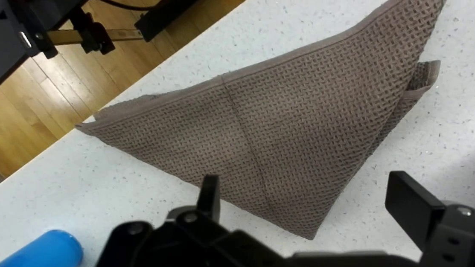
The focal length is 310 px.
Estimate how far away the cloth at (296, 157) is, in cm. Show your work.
Actual size ≈ 15.6 cm
Endpoints: (260, 62), (321, 223)
Size in pixels = √((321 − 260)² + (223 − 62)²) = 172 px
Depth = focal length × actual size ÷ size in pixels = 310 × 15.6 ÷ 172 = 28.1 cm
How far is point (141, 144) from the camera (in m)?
0.298
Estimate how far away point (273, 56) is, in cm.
27.6
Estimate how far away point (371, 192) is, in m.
0.312
